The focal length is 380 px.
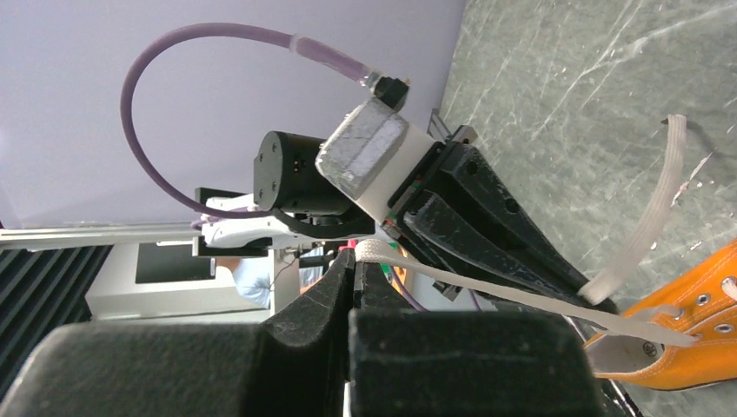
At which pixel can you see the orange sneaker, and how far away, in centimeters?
[698,347], 24.3 centimeters

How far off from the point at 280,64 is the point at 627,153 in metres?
0.568

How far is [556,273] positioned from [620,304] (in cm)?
21.5

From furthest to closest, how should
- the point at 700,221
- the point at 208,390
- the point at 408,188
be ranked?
the point at 700,221 > the point at 408,188 > the point at 208,390

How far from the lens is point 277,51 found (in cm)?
67.0

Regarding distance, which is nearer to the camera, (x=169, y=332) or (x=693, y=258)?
(x=169, y=332)

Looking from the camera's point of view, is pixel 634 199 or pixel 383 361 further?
pixel 634 199

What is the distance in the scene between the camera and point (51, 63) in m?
0.632

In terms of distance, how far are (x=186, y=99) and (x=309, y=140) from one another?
21.79 inches

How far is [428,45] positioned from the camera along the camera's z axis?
709mm

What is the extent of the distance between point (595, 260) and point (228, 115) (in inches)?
25.98

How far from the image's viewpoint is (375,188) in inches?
8.27

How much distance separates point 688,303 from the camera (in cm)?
24.8

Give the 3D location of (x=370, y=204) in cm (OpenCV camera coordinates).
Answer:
(-0.3, -0.1, 21.5)

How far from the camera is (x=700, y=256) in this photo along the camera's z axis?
0.957ft

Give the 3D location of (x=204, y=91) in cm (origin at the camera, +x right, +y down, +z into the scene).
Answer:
(-31.6, -21.3, 69.4)

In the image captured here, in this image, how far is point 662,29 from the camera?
0.316 meters

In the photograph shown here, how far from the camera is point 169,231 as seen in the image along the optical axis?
881mm

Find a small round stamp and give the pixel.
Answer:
(647, 349)
